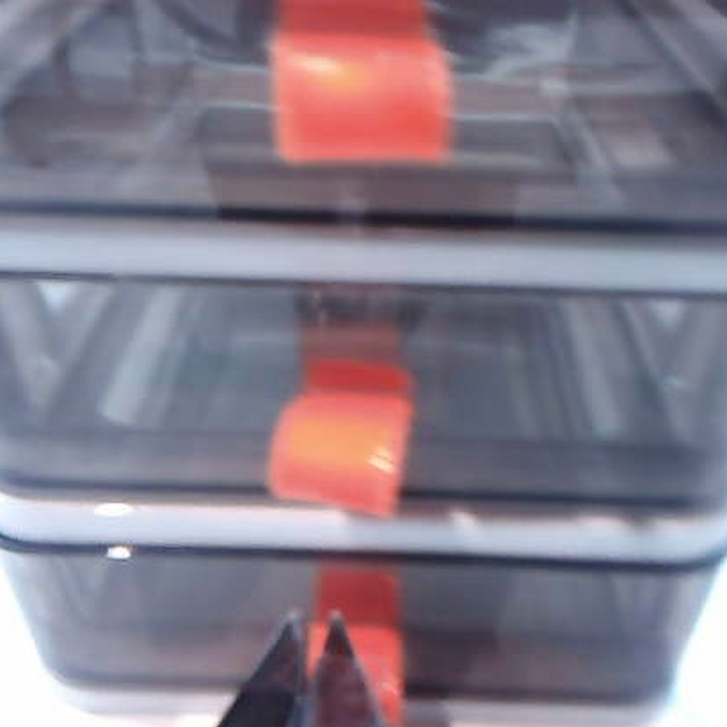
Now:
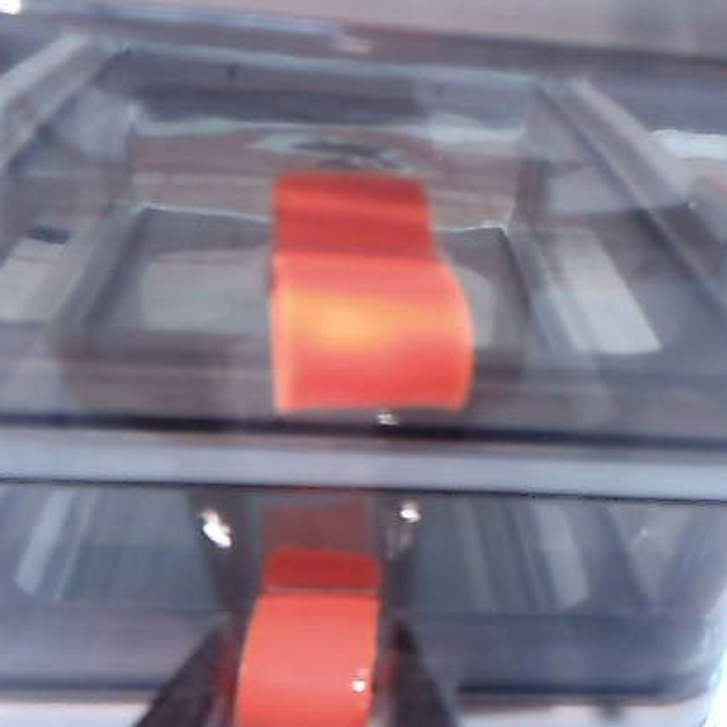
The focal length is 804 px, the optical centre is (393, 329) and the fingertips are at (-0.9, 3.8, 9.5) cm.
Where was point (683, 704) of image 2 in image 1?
[709, 520]
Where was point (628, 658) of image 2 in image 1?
[655, 475]
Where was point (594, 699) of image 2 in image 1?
[623, 513]
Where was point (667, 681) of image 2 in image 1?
[692, 494]
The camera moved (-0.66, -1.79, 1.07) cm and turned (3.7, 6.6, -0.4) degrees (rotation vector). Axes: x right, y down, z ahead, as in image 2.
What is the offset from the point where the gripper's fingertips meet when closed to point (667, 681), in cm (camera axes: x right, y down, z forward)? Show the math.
In image 1: (692, 494)
Lens distortion: small
With the camera's turn undone = (692, 494) rotated by (-3.7, -6.6, 0.4) degrees = (593, 544)
Disparity in y = 544 - 681 = -137 px
Pixels from centre = 544 - 329 = 215 px
Depth = (focal length * move down - pixels from centre * move ahead) / disparity = (804 * (-1.79) - 215 * 1.07) / (-137) = (-1439.16 - 230.05) / (-137) = -1669.21 / (-137) = 12.2 cm
Right of the camera = (x - centre x) * depth / focal length = (667 - 393) * 12.2 / 804 = 4.2 cm
Down from the camera = (y - centre y) * depth / focal length = (681 - 329) * 12.2 / 804 = 5.3 cm
Offset = (right, down, depth) - fingertips = (4.2, 5.3, 12.2) - (-0.9, 3.8, 9.5) = (5.1, 1.5, 2.7) cm
Between the fingers? no
